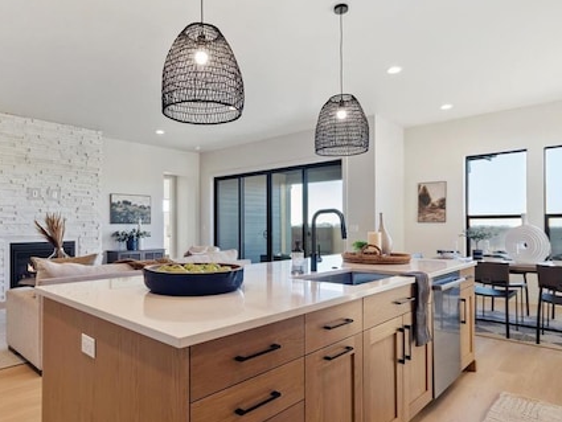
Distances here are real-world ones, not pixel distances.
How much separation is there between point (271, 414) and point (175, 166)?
25.4ft

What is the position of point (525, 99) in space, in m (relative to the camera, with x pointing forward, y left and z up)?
(5.71, -3.41, 1.55)

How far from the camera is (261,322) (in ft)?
3.94

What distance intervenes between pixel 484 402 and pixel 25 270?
20.3ft

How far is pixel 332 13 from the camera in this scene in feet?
10.7

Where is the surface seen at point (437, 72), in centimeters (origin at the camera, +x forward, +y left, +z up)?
(461, -178, 160)

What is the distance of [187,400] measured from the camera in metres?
1.00

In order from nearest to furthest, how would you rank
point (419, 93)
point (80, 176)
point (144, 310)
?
1. point (144, 310)
2. point (419, 93)
3. point (80, 176)

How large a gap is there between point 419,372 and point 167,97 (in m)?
2.14

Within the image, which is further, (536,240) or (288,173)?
(288,173)

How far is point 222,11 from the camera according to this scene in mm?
3134

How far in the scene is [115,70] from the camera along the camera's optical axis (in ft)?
13.8

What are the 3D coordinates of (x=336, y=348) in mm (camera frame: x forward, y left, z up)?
(1567, -225, -574)

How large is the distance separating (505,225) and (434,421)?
4.66 metres

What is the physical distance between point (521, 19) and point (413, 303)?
286 centimetres

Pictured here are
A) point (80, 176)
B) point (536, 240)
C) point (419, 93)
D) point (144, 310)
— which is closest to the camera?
point (144, 310)

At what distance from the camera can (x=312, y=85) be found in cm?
490

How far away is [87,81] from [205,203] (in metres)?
4.62

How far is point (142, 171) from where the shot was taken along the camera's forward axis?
775 cm

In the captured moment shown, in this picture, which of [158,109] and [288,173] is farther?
[288,173]

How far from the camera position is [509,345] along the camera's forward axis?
12.9 feet

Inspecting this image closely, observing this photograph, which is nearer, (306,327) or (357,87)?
(306,327)

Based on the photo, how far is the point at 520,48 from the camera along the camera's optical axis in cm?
408
